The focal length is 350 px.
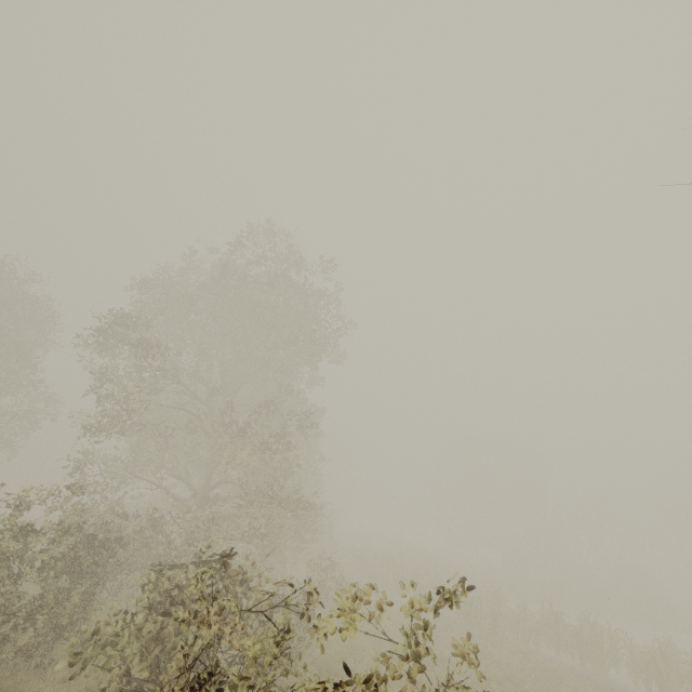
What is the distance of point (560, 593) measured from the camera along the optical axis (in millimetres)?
26953

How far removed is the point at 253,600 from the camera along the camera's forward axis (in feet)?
21.3

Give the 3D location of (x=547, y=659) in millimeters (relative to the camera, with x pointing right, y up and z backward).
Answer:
(9056, -14058, -15539)

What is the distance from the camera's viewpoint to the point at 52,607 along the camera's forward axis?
784 cm

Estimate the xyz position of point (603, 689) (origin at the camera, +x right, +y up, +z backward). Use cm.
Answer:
(929, -1237, -1247)

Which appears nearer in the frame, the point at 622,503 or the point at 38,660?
the point at 38,660

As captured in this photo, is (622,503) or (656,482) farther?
(622,503)

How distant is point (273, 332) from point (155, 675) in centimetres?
1354

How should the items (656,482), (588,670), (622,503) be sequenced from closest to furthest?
1. (588,670)
2. (656,482)
3. (622,503)

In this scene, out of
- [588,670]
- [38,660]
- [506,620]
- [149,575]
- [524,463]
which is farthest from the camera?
[524,463]

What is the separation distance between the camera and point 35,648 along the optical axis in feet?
26.7

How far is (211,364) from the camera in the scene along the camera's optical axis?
17.8 meters

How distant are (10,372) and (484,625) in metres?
28.6

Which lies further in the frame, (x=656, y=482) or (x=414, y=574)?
(x=656, y=482)

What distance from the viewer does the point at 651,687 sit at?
44.5 ft

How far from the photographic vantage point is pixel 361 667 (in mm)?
10172
